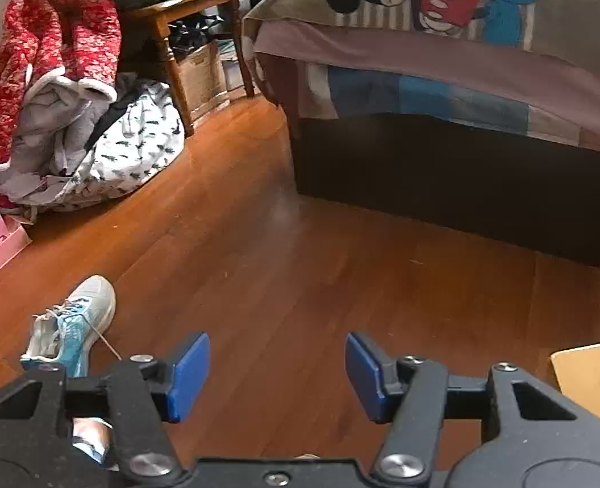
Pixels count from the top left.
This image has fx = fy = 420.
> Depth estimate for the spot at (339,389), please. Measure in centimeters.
58.7 centimetres
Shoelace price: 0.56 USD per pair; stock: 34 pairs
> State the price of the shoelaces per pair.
0.56 USD per pair
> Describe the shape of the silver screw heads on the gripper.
The screw heads are round.
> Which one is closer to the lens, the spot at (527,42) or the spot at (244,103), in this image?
the spot at (527,42)
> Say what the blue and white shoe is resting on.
On the wooden floor
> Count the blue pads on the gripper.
There are two blue pads.
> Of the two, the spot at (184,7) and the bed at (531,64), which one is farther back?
the spot at (184,7)
